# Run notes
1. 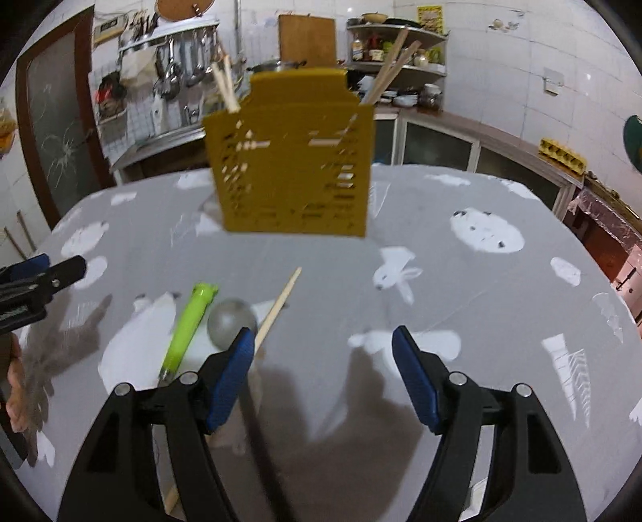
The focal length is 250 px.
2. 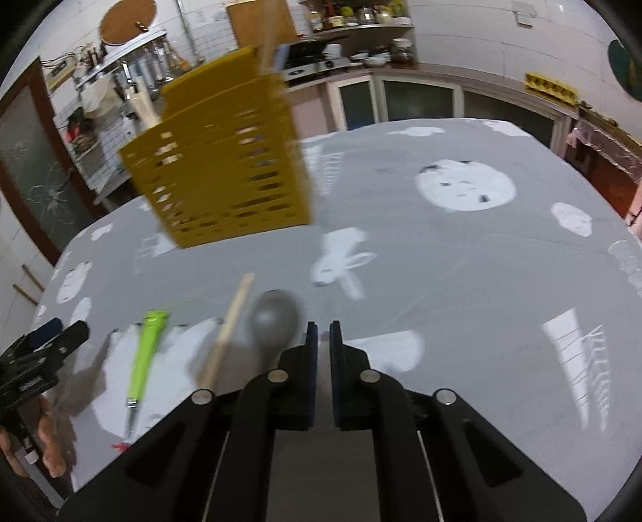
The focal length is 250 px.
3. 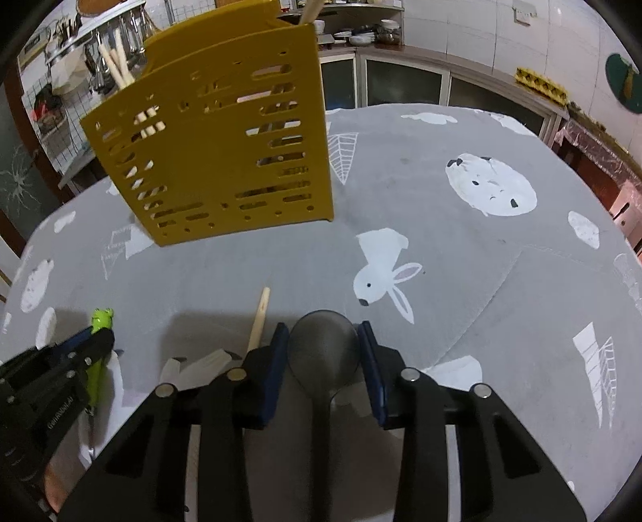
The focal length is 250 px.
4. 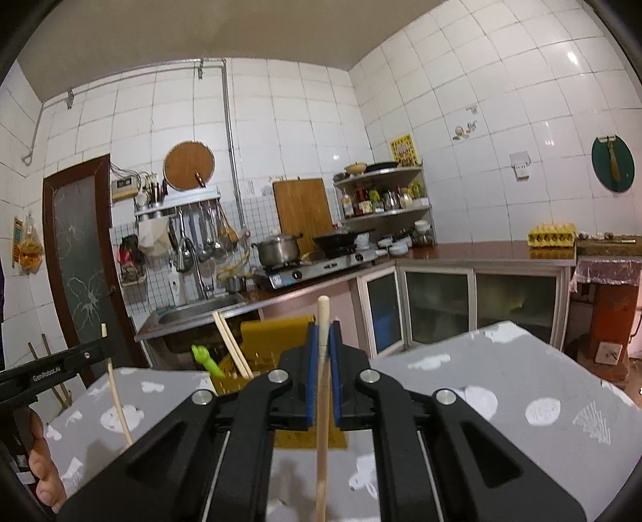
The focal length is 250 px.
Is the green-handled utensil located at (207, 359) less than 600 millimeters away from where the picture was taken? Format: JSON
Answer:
{"value": true}
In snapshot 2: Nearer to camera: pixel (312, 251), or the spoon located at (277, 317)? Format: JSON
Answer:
{"value": "spoon located at (277, 317)"}
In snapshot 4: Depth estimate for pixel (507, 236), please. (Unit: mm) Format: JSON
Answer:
{"value_mm": 1314}
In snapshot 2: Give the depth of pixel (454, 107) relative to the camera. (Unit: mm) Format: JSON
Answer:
{"value_mm": 859}
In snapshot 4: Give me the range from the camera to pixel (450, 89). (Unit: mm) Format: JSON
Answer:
{"value_mm": 1304}
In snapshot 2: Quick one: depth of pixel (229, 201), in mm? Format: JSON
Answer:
{"value_mm": 196}
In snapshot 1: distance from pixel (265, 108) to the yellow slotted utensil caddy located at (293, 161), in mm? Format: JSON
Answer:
{"value_mm": 53}
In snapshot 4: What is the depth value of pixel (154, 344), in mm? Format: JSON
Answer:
{"value_mm": 904}
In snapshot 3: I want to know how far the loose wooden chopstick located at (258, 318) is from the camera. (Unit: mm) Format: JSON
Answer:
{"value_mm": 132}
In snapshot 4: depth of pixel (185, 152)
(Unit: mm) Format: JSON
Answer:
{"value_mm": 1377}
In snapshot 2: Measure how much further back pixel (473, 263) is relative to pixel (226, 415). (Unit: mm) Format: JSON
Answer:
{"value_mm": 87}
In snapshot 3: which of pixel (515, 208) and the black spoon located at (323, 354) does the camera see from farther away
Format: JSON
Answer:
{"value": "pixel (515, 208)"}
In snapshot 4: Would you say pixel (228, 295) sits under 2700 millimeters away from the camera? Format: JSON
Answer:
{"value": true}
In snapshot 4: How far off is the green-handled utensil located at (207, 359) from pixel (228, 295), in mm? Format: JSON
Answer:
{"value_mm": 1251}
